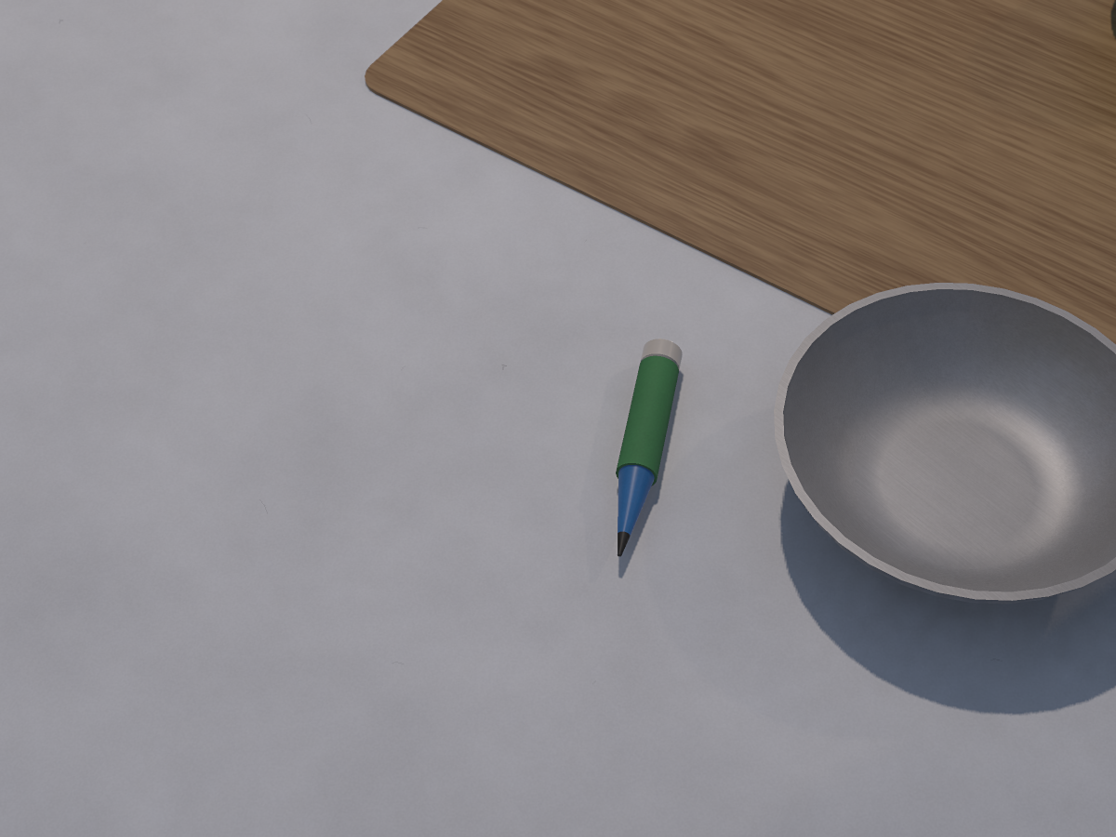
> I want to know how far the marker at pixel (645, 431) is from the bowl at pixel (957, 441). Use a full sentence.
Measured in 3D, the distance from the marker at pixel (645, 431) to the bowl at pixel (957, 441) is 10.6 centimeters.
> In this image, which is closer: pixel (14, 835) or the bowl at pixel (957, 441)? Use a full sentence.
Comparing pixel (14, 835) and the bowl at pixel (957, 441), the smaller distance from the camera belongs to pixel (14, 835).
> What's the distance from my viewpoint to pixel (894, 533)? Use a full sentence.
The z-distance from the camera to pixel (894, 533) is 58.5 centimeters.
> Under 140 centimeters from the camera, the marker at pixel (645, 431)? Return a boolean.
true
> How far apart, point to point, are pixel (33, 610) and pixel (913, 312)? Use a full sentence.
The distance separating pixel (33, 610) and pixel (913, 312) is roughly 30.8 centimeters.
